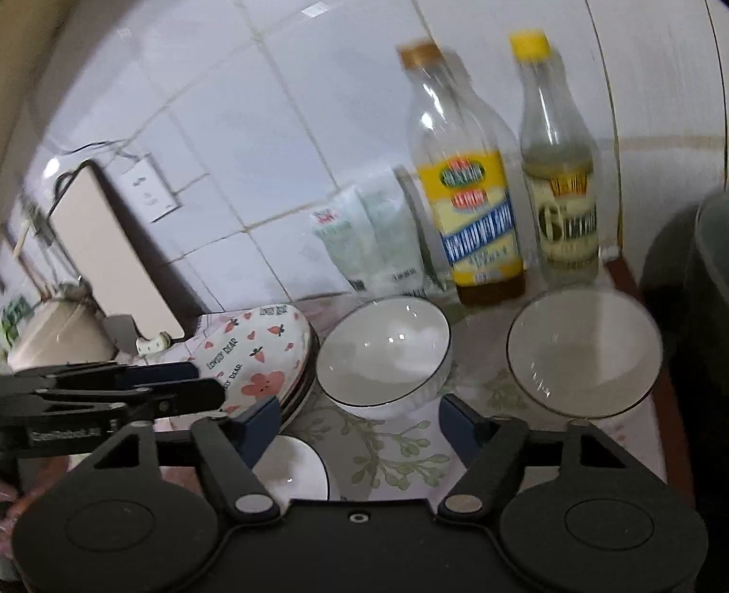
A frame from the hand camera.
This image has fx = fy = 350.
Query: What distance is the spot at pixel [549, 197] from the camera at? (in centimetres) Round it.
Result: The depth is 27 centimetres.
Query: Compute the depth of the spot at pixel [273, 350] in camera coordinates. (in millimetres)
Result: I'd say 410 millimetres.
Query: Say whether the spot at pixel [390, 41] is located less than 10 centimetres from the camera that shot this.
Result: No.
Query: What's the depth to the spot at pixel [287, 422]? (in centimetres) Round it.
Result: About 31 centimetres.
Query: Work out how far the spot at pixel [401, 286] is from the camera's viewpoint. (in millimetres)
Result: Maybe 388 millimetres.
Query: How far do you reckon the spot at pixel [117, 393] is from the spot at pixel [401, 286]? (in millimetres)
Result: They're about 304 millimetres apart.
